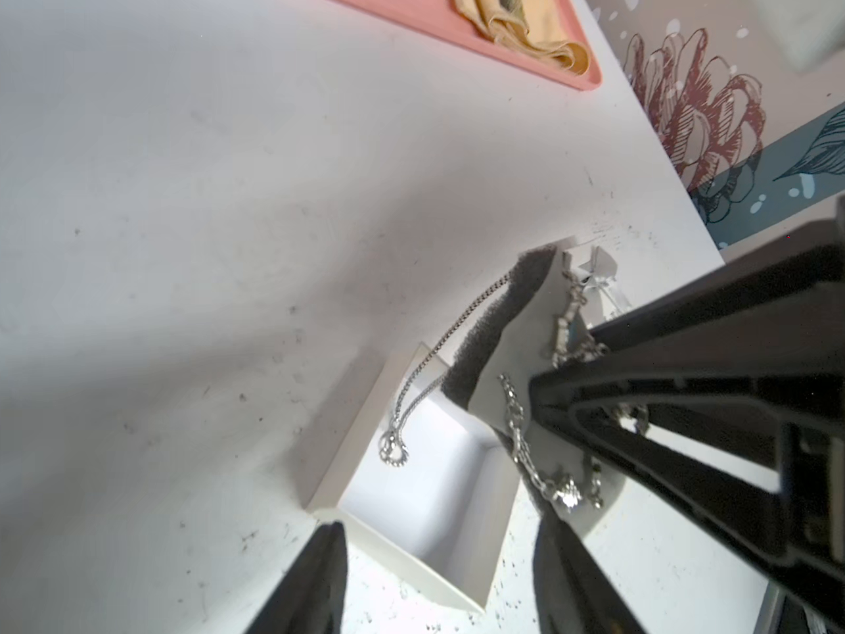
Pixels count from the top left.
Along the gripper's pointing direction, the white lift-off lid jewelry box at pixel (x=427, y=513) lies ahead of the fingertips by 2.9 inches.
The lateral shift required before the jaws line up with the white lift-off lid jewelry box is 0.2 inches to the left.
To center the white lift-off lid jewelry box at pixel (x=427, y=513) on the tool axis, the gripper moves 0.2 inches to the left and 3.4 inches down.
